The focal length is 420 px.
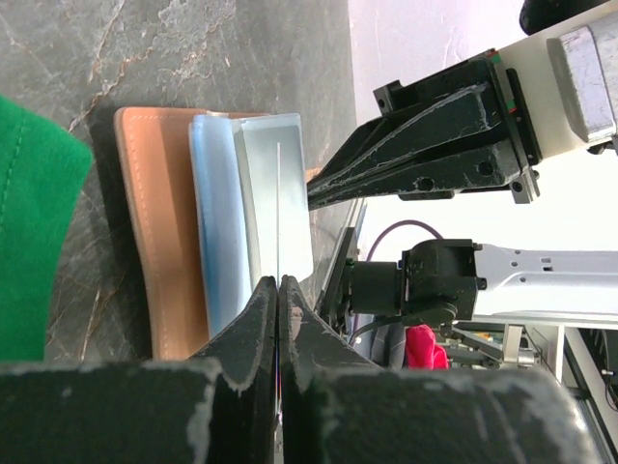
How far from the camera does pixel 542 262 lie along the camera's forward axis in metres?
0.434

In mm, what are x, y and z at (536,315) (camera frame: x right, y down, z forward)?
(233, 86, 441)

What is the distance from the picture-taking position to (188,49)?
0.177 m

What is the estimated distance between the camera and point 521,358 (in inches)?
39.76

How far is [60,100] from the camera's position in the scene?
0.364 ft

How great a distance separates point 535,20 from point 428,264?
263 millimetres

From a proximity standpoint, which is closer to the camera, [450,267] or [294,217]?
[294,217]

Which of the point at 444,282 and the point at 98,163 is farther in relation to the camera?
the point at 444,282

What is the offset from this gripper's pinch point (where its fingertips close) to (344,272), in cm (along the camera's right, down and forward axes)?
(5.1, 2.7, 33.8)

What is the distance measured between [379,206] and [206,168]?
66.1 centimetres

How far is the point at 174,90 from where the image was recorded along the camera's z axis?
0.166 meters

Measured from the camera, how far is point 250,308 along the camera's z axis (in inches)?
4.24

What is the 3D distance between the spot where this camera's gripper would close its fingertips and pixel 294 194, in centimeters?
8.9

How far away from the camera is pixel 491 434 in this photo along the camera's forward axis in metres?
0.031

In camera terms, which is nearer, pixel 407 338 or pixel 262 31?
pixel 262 31

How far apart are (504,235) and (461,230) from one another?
0.074 m

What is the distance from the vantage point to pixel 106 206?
5.06 inches

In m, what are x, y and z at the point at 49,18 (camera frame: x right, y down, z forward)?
(-0.070, -0.057, 0.108)

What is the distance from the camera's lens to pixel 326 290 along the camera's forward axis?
1.457 feet

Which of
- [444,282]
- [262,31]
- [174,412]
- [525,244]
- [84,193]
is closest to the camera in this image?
[174,412]

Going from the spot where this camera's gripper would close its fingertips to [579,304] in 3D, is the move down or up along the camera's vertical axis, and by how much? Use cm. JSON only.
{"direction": "down", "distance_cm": 5.3}

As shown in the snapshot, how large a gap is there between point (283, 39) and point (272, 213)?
6.34 inches

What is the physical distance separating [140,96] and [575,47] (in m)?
0.159

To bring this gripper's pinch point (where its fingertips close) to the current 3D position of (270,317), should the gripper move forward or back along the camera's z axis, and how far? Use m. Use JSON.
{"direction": "back", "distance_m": 0.046}

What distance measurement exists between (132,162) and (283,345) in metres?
0.076

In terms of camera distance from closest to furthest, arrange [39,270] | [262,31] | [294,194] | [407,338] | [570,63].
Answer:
[39,270], [570,63], [294,194], [262,31], [407,338]

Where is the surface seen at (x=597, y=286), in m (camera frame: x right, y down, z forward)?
(0.274, 0.052, 0.412)
